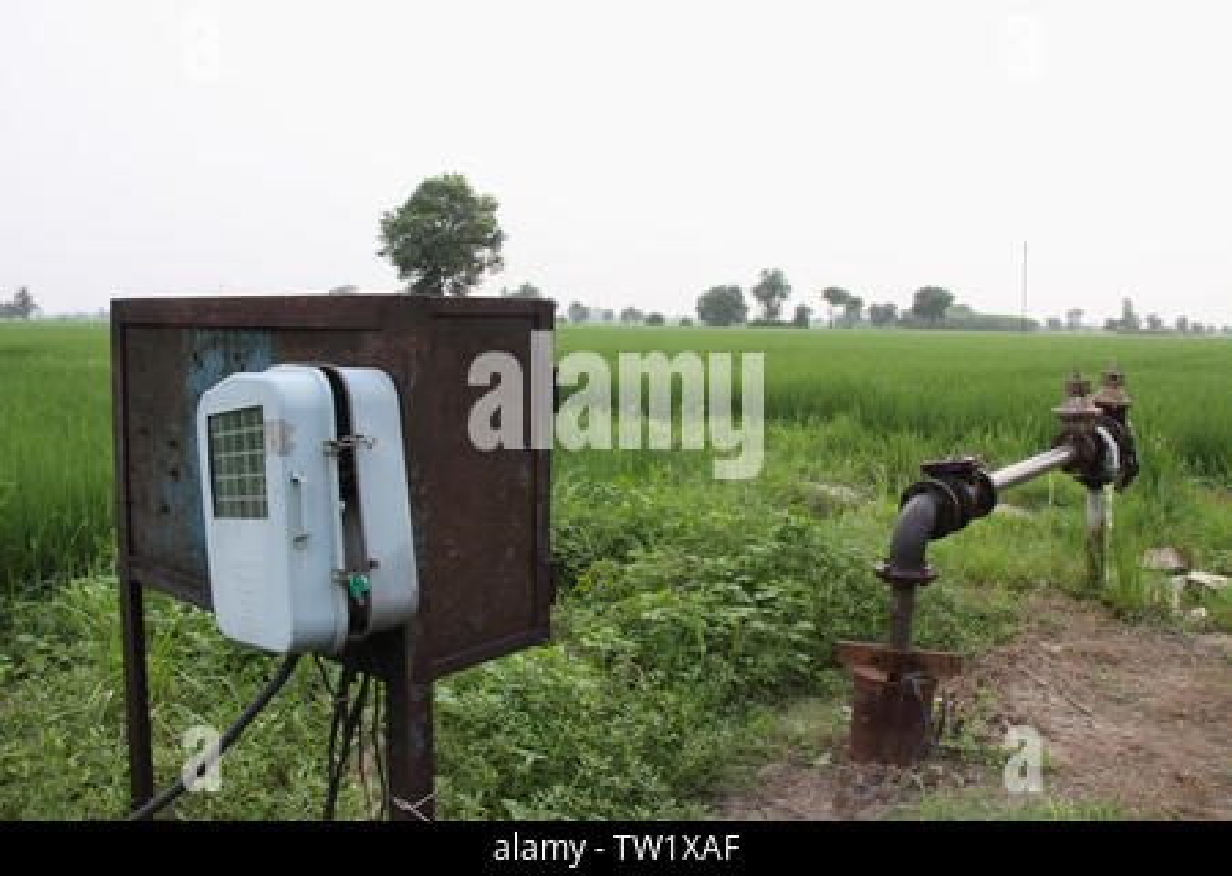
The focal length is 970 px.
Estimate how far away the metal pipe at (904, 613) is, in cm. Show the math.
Opposite edges: (904, 584), (898, 650)
Physical size ≈ 16.6 cm
Size in the image = √((904 − 898)² + (650 − 584)²) = 66 px
Depth = focal length × physical size ÷ size in the image = 970 × 16.6 ÷ 66 = 244.0 cm
